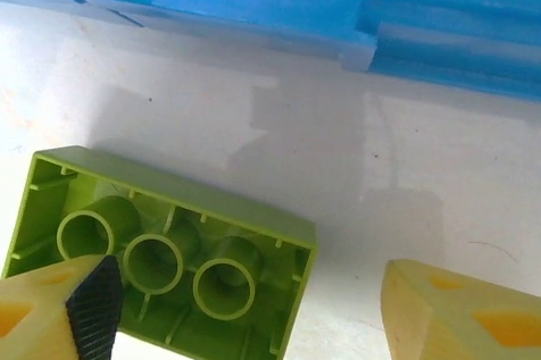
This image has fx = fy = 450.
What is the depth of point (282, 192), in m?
0.111
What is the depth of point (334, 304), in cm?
11.0
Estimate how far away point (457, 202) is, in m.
0.105
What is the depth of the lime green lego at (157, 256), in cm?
10.1
